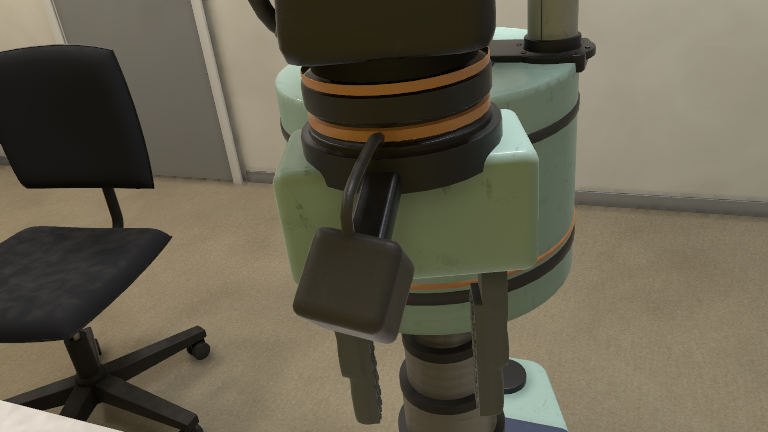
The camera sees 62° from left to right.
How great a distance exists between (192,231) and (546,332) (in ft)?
5.142

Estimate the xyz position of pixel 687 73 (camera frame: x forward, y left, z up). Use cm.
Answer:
(219.9, -105.0, 49.3)

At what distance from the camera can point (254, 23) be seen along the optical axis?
271.0 cm

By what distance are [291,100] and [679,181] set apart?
2.112 metres

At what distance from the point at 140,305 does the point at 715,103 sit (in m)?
2.134

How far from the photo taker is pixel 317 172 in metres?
0.207

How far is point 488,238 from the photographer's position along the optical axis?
8.48 inches

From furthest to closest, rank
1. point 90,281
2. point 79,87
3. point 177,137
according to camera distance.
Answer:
point 177,137, point 79,87, point 90,281

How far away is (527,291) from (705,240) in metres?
1.816

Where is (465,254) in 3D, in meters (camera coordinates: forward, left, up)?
(0.219, -0.028, -0.013)

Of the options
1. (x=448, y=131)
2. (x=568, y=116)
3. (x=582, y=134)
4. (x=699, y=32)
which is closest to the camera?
(x=448, y=131)

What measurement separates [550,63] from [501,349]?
46.2 centimetres

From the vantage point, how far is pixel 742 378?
1638 millimetres

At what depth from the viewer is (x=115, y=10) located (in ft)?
9.563

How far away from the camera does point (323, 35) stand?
0.183 m

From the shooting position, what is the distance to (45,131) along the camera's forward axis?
1.625 meters

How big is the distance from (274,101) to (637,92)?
1.519 metres

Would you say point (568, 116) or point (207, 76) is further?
point (207, 76)

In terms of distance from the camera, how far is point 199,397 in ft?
5.879

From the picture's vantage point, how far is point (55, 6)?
3.029m

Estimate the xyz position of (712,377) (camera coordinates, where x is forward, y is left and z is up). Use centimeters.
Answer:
(165.3, -85.4, -42.0)

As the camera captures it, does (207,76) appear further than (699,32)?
Yes

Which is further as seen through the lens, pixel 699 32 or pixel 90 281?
pixel 699 32
